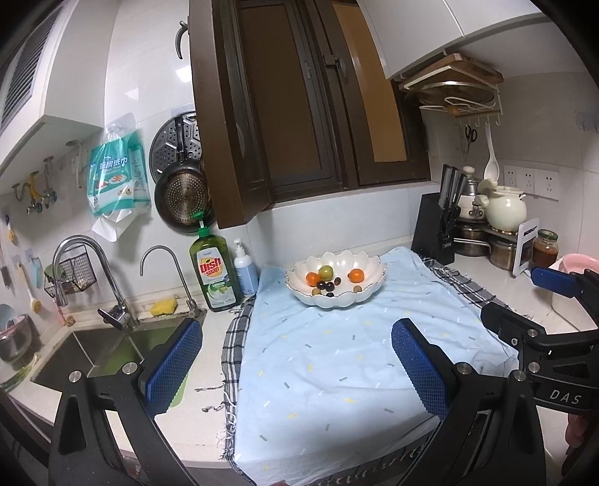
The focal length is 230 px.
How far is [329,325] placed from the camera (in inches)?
20.12

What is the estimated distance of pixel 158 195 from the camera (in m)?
0.589

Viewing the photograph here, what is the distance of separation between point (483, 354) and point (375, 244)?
56.3cm

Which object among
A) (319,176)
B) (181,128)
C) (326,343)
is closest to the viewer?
(326,343)

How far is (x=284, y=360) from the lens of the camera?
0.423 metres

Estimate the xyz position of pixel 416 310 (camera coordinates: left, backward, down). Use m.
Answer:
(-0.283, -0.481, 0.135)

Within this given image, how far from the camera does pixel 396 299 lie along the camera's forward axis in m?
0.545

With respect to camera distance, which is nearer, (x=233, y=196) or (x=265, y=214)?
(x=233, y=196)

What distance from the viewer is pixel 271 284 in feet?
2.398

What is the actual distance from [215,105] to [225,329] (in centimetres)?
52.4

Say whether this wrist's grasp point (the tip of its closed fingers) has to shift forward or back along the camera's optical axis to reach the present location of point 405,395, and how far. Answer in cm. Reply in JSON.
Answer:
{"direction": "forward", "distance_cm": 15.3}

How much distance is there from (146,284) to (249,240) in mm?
426

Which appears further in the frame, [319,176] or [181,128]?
[319,176]

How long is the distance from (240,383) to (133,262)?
59.8 centimetres

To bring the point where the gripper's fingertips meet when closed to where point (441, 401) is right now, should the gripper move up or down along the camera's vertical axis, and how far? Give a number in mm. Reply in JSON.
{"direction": "down", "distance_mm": 18}

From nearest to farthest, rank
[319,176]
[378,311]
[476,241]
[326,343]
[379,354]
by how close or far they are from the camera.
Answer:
[379,354] → [326,343] → [378,311] → [476,241] → [319,176]

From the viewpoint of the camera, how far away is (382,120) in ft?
2.427

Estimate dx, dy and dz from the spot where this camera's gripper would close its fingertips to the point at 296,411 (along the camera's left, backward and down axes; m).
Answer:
(0.001, -0.172, 0.214)

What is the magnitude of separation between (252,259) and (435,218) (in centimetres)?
60.3

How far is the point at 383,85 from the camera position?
0.695m

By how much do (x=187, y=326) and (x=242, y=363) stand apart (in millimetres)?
385

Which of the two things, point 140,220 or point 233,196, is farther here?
point 140,220

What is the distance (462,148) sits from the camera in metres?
0.653

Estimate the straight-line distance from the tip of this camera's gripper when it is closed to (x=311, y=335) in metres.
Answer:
0.385

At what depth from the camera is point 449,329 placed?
1.280 ft

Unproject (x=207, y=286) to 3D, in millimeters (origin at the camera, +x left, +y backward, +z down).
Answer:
(255, -618, 94)

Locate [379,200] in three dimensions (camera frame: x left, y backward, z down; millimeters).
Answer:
(-288, -752, -185)
